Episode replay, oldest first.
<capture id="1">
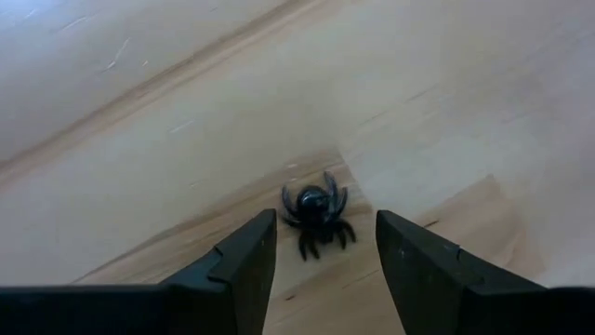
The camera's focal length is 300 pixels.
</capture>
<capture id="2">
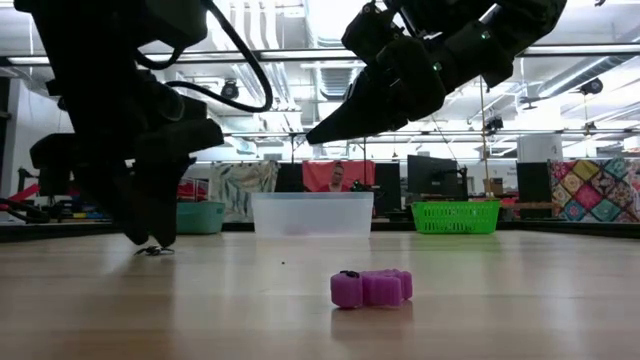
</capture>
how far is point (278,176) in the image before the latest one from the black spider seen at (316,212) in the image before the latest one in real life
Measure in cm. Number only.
2.1
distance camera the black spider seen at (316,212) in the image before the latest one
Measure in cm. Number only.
11.8
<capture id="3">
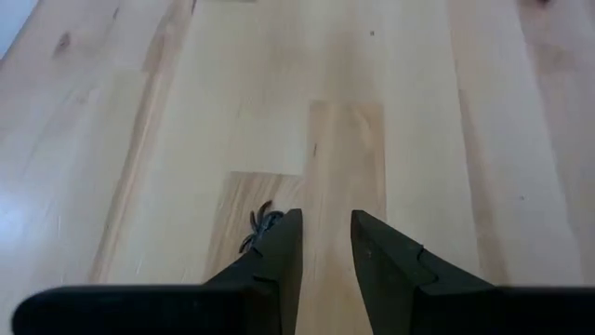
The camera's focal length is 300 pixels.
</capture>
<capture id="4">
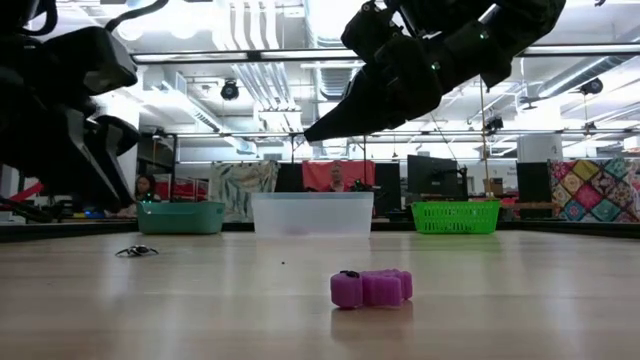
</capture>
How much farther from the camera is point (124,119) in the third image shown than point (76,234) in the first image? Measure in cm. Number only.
5.9
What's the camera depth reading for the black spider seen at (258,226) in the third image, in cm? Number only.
15.2
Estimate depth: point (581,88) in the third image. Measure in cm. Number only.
17.4
